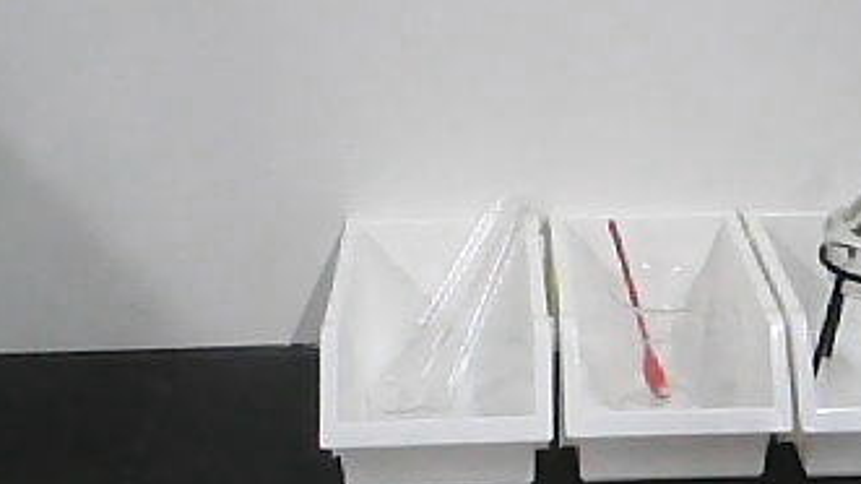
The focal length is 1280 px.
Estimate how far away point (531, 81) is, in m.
0.992
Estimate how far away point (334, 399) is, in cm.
84.9
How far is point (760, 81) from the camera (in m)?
0.994
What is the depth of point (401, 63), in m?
0.976
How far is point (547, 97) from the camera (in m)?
0.998
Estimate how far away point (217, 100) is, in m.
0.975
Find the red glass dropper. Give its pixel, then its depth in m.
(654, 365), 0.984 m
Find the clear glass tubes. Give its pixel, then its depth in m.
(448, 297), 1.034 m
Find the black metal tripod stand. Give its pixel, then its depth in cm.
(828, 331), 105.1 cm
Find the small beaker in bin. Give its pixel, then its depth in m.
(659, 339), 0.997 m
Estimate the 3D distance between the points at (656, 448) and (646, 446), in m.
0.010
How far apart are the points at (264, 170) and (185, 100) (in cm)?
7.8
